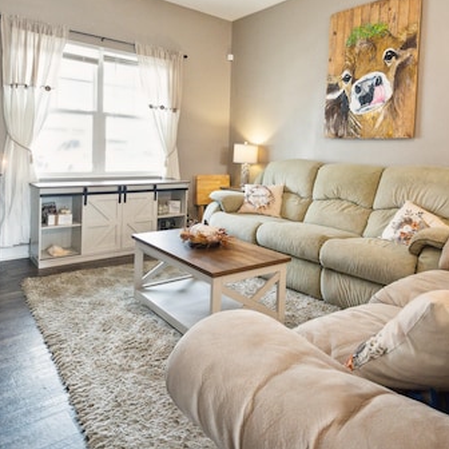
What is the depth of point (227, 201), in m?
3.92
